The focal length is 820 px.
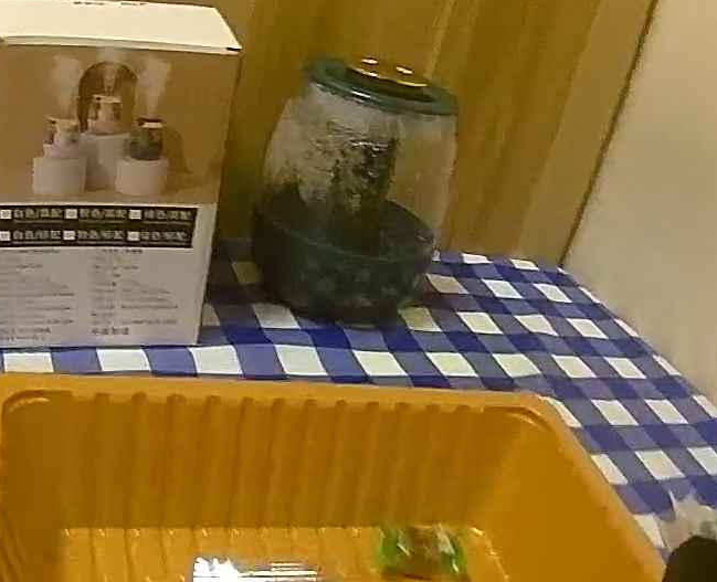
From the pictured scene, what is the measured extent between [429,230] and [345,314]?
8.0cm

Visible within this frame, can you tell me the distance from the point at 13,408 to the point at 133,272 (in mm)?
155

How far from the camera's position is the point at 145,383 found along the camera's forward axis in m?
0.341

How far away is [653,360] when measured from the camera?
2.163 feet

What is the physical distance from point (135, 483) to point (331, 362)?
7.70 inches

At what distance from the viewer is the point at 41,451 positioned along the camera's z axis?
321 millimetres

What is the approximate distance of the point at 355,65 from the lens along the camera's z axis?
0.521m

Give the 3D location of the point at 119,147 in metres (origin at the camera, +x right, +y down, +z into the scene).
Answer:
(-0.123, -0.078, 0.416)

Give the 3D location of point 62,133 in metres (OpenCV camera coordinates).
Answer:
(-0.149, -0.085, 0.400)

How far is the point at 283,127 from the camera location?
53.0cm

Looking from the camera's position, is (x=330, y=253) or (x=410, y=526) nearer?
(x=410, y=526)

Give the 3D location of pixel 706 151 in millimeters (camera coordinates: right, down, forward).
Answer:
(292, -125, 645)

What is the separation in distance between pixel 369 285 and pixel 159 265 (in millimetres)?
149

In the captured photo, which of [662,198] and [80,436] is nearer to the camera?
[80,436]

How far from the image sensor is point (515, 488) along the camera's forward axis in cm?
39.7

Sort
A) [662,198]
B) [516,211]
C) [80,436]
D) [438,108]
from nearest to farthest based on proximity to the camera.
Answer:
[80,436] → [438,108] → [662,198] → [516,211]

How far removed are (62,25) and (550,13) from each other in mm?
413

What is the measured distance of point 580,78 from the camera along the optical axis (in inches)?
27.45

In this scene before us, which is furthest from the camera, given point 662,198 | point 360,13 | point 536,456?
point 662,198

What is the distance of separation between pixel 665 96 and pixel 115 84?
0.492 metres

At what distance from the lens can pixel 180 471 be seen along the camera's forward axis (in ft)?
1.144

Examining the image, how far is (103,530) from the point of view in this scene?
0.341 m

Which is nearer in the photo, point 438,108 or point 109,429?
point 109,429
